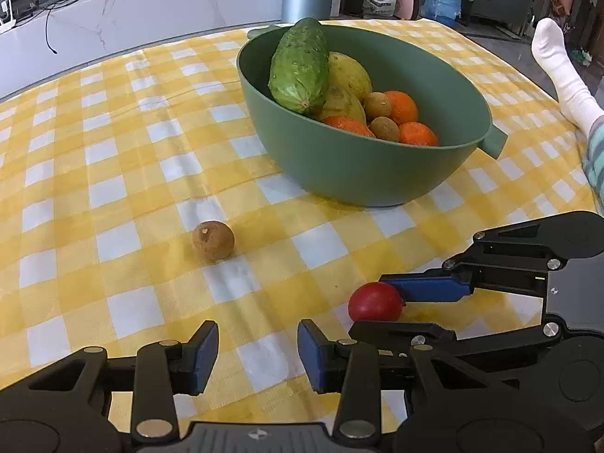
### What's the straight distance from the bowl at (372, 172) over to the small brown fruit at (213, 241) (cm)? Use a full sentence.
In the real scene, the bowl at (372, 172) and the small brown fruit at (213, 241) are separated by 10.1 centimetres, point to point.

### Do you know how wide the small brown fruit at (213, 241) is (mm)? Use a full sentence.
The width of the small brown fruit at (213, 241) is 25 millimetres.

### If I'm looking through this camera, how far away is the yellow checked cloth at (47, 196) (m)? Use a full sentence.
The yellow checked cloth at (47, 196) is at a depth of 0.249 metres.

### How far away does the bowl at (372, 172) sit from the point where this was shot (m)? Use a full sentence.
The bowl at (372, 172) sits 0.188 metres from the camera.

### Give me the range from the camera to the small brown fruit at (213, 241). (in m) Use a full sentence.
The distance between the lens and the small brown fruit at (213, 241) is 0.204 metres.

